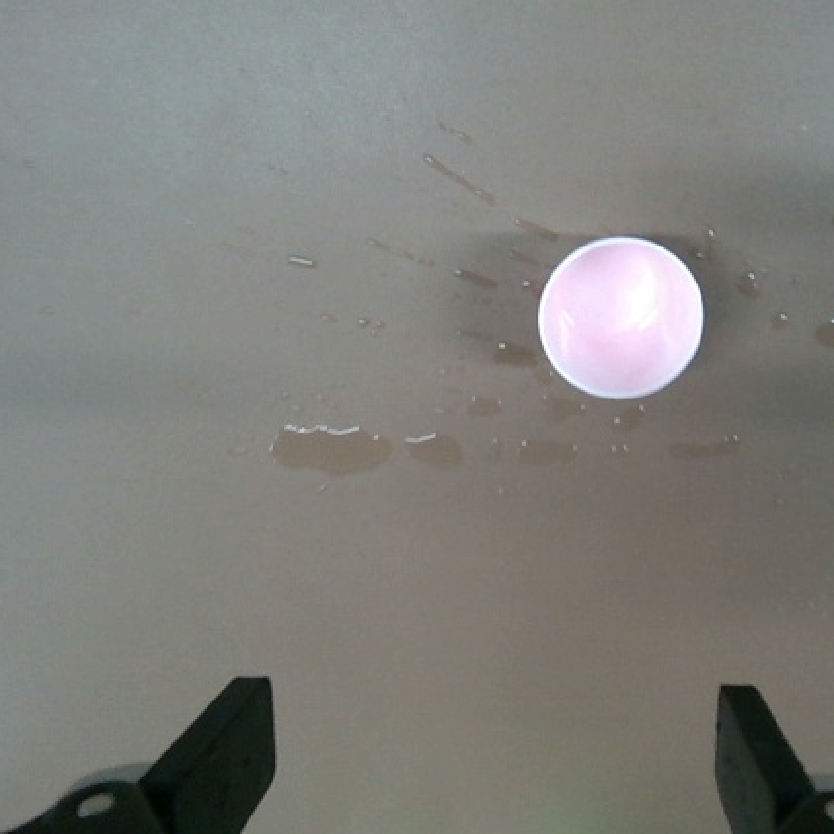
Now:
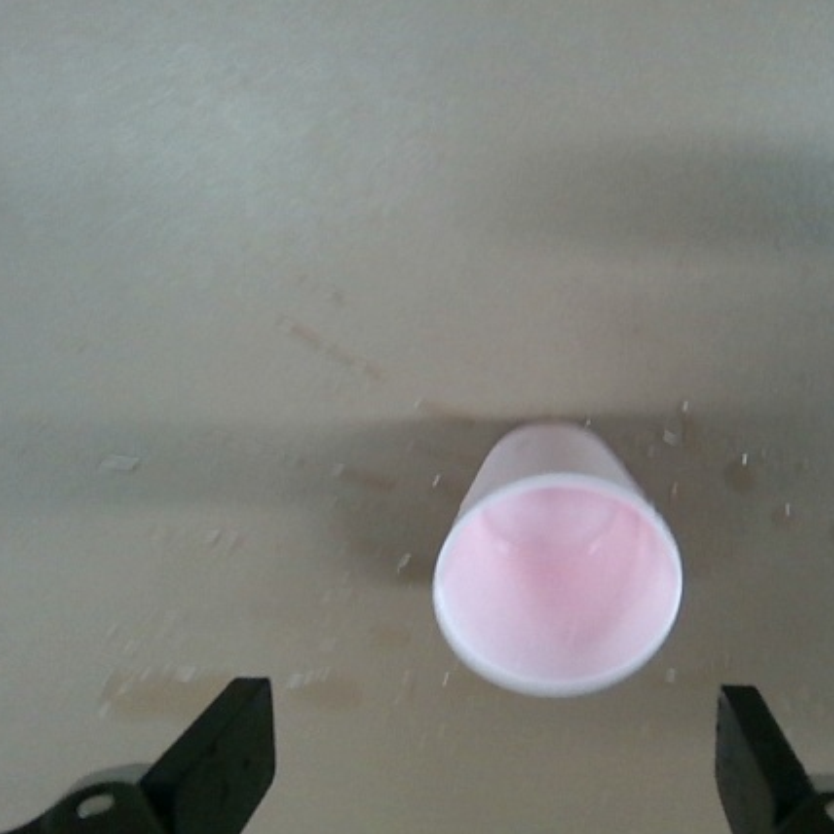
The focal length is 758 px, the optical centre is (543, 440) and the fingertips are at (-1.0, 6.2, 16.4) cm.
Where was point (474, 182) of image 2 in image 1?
[568, 57]
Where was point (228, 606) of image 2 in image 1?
[370, 378]
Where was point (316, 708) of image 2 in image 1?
[427, 467]
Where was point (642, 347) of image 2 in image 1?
[681, 185]
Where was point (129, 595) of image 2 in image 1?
[299, 366]
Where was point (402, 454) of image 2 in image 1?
[503, 261]
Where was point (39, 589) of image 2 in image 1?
[235, 361]
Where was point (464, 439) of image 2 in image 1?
[549, 250]
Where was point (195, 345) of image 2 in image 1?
[360, 172]
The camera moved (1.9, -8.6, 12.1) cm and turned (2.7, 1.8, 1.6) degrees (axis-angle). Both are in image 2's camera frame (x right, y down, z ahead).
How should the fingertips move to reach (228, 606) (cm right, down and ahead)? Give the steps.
Match in image 1: (370, 378)
Lens distortion: small
With the camera's turn undone = (370, 378) rotated by (-2.7, -1.8, -1.6) degrees = (344, 419)
Disparity in y = 419 - 606 = -187 px
Pixels from centre = 419 - 440 = -21 px
Depth = (focal length × move down - pixels from centre × move ahead) / disparity = (758 × (-8.6) - (-21) × 12.1) / (-187) = (-6518.8 - (-254.1)) / (-187) = -6264.7 / (-187) = 33.5 cm
Right of the camera = (x - centre x) × depth / focal length = (228 - 543) × 33.5 / 758 = -13.9 cm
Down from the camera = (y - centre y) × depth / focal length = (606 - 440) × 33.5 / 758 = 7.3 cm
From the fingertips = (right, down, depth) - fingertips = (-13.9, 7.3, 33.5) - (-1.0, 6.2, 16.4) = (-12.9, 1.1, 17.1) cm
Is that point where the fingertips would close? no
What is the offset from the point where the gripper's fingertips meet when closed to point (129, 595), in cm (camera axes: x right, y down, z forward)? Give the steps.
Match in image 1: (299, 366)
Lens distortion: small
With the camera's turn undone = (299, 366) rotated by (-2.7, -1.8, -1.6) degrees = (272, 409)
Disparity in y = 409 - 595 = -186 px
Pixels from centre = 409 - 440 = -31 px
Depth = (focal length × move down - pixels from centre × move ahead) / disparity = (758 × (-8.6) - (-31) × 12.1) / (-186) = (-6518.8 - (-375.1)) / (-186) = -6143.7 / (-186) = 33.0 cm
Right of the camera ≈ -18.2 cm
Down from the camera ≈ 6.8 cm
From the fingertips = (right, down, depth) - fingertips = (-18.2, 6.8, 33.0) - (-1.0, 6.2, 16.4) = (-17.2, 0.6, 16.6) cm
Is that point where the fingertips would close? no
